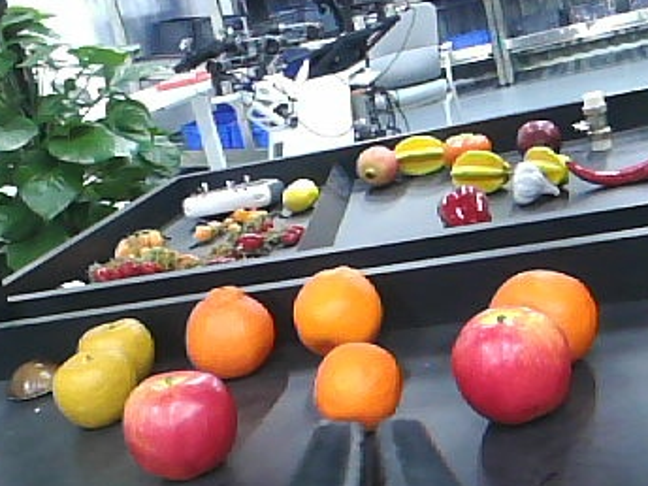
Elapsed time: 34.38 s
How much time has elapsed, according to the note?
34.38 s
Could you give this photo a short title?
Colorful fruit on dark trays
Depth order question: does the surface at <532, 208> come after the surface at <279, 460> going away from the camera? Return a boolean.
True
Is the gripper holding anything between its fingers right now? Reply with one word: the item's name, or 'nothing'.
Nothing
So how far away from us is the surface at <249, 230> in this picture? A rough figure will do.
58 inches.
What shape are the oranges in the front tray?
They are roughly round, like slightly uneven balls.
